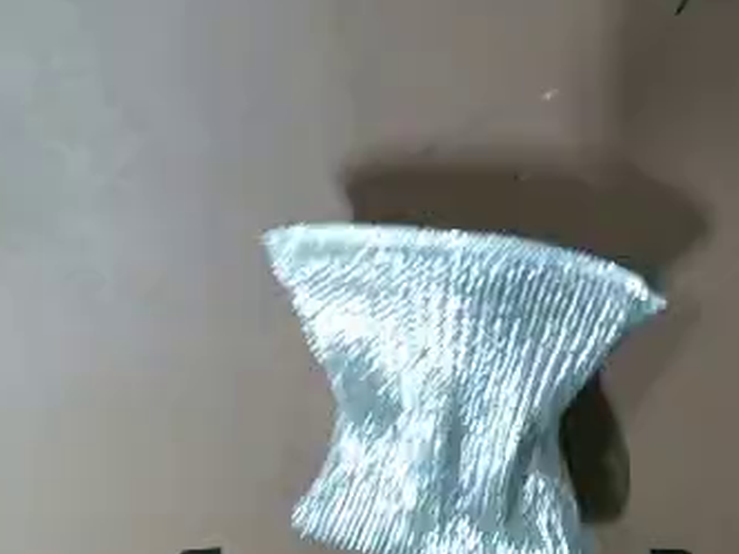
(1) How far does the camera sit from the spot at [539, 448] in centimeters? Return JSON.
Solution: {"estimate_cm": 22.5}
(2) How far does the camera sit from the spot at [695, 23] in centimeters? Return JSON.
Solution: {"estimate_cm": 18.1}
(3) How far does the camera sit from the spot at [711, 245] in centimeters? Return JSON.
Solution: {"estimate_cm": 20.7}
